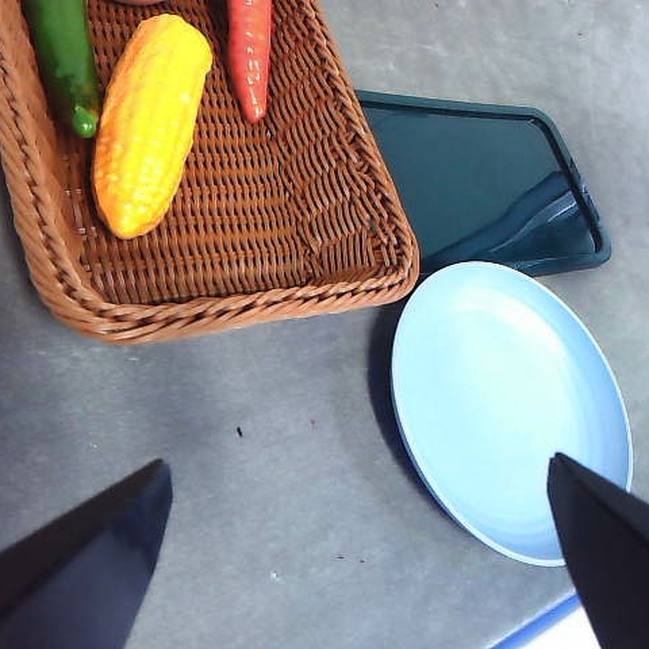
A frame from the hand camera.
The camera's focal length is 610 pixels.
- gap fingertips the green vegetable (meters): 0.298
